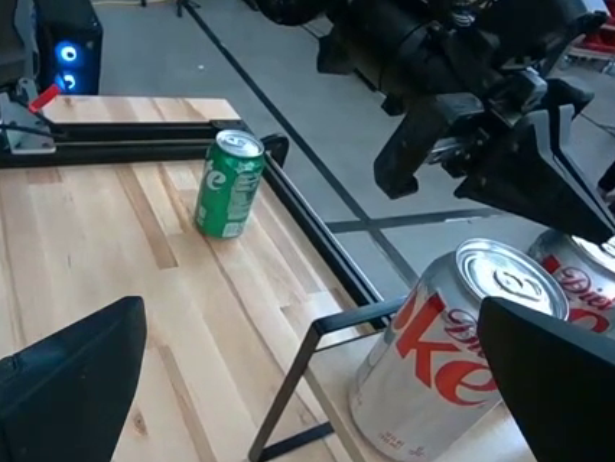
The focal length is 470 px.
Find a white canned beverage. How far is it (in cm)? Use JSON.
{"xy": [422, 391], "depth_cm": 22.3}
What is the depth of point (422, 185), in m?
2.56
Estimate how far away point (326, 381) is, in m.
0.29
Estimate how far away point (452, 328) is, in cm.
20.2
